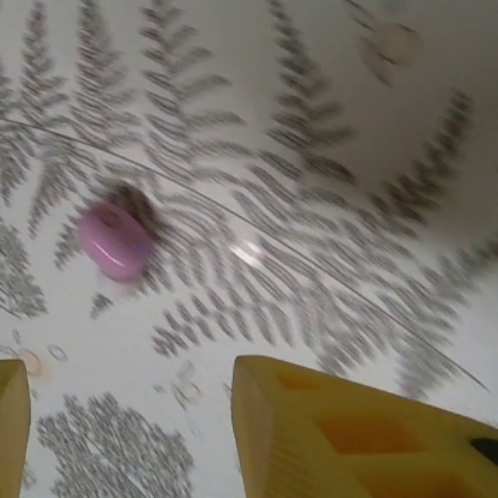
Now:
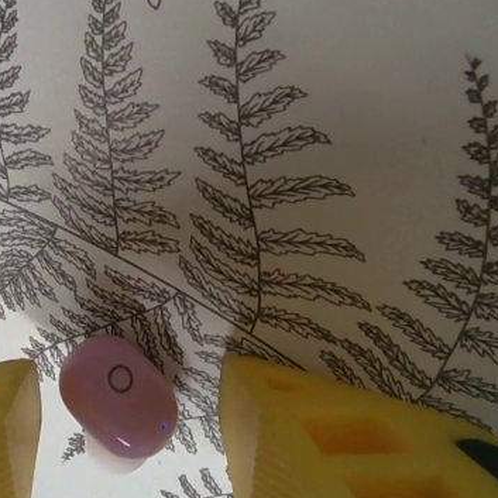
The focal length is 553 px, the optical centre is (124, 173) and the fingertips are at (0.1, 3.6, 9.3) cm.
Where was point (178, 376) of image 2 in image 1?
[153, 230]
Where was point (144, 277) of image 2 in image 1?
[127, 163]
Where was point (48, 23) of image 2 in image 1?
[59, 15]
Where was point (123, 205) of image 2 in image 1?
[109, 117]
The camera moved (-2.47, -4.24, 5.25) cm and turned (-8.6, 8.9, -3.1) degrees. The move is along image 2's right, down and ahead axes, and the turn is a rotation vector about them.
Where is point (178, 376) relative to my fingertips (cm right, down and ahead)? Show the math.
In image 1: (153, 230)
Lens distortion: small
Without the rotation = (153, 230) rotated by (8.6, -8.9, 3.1) degrees = (66, 146)
Shift in y = 146 - 376 = -230 px
Pixels from centre = 146 - 173 = -27 px
Depth = (focal length * move down - pixels from centre * move ahead) / shift = (553 * (-4.24) - (-27) * 5.25) / (-230) = (-2344.72 - (-141.75)) / (-230) = -2202.97 / (-230) = 9.6 cm
Right of the camera = (x - centre x) * depth / focal length = (178 - 124) * 9.6 / 553 = 0.9 cm
Down from the camera = (y - centre y) * depth / focal length = (376 - 173) * 9.6 / 553 = 3.5 cm
Offset = (right, down, depth) - fingertips = (0.9, 3.5, 9.6) - (0.1, 3.6, 9.3) = (0.8, -0.1, 0.3) cm
Is that point where the fingertips would close? yes
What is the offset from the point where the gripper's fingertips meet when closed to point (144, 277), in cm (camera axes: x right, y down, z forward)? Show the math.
In image 1: (127, 163)
Lens distortion: small
Without the rotation = (127, 163) rotated by (8.6, -8.9, 3.1) degrees = (43, 76)
Shift in y = 76 - 277 = -201 px
Pixels from centre = 76 - 173 = -97 px
Depth = (focal length * move down - pixels from centre * move ahead) / shift = (553 * (-4.24) - (-97) * 5.25) / (-201) = (-2344.72 - (-509.25)) / (-201) = -1835.47 / (-201) = 9.1 cm
Right of the camera = (x - centre x) * depth / focal length = (144 - 124) * 9.1 / 553 = 0.3 cm
Down from the camera = (y - centre y) * depth / focal length = (277 - 173) * 9.1 / 553 = 1.7 cm
Offset = (right, down, depth) - fingertips = (0.3, 1.7, 9.1) - (0.1, 3.6, 9.3) = (0.2, -1.9, -0.2) cm
Is that point where the fingertips would close? maybe
